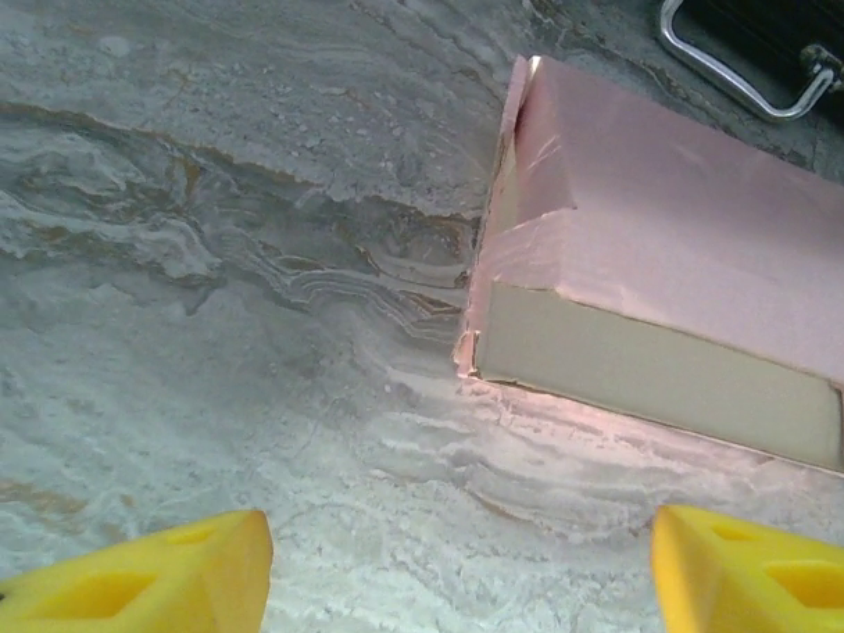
In the wrist cam view, is the black case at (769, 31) up or down from where the gripper points, and by how much?
1. 0.095 m down
2. 0.095 m up
2

Do I correct left or right to get aligned with the black case?
1. left
2. right
2

What distance separates the black case from the camera?
1. 0.310 m
2. 0.585 m
1

